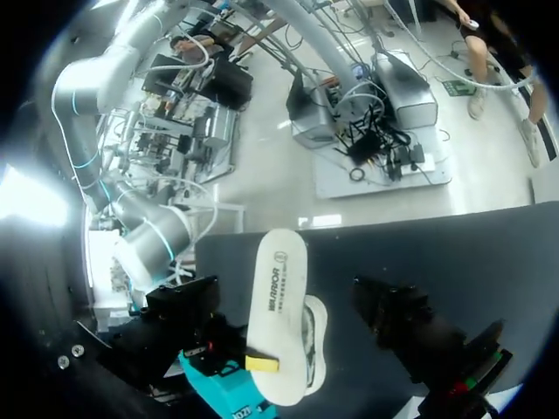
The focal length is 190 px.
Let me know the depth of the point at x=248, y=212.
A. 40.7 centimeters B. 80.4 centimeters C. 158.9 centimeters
C
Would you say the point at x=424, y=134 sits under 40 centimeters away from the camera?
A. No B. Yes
A
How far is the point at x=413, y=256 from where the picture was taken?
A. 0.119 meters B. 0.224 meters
B
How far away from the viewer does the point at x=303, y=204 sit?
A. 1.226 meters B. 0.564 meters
A
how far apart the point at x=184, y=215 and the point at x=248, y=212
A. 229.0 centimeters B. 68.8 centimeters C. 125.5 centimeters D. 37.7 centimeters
C
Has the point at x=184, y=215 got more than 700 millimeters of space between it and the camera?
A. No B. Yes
A
